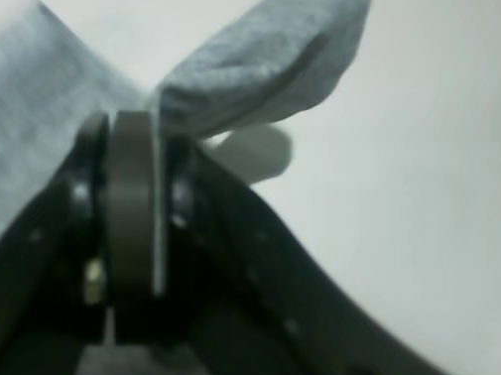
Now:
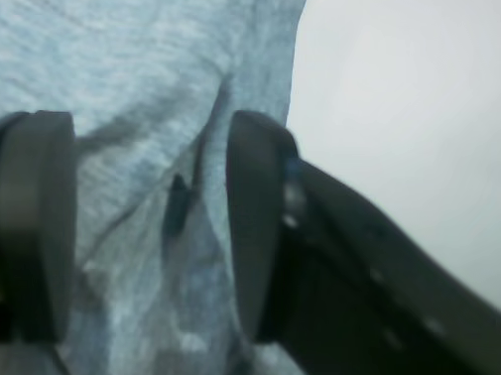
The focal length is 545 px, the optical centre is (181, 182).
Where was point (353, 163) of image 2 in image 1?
out of view
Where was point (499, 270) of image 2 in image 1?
out of view
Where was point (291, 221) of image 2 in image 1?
on the gripper
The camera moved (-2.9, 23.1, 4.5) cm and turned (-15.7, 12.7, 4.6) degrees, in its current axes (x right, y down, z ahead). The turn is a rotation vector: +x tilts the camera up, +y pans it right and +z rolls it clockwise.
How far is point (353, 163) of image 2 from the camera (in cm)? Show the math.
In image 1: out of view, so can't triangulate
Depth ~ 17.0 cm
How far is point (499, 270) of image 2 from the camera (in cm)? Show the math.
In image 1: out of view, so can't triangulate
Depth ~ 18.4 cm
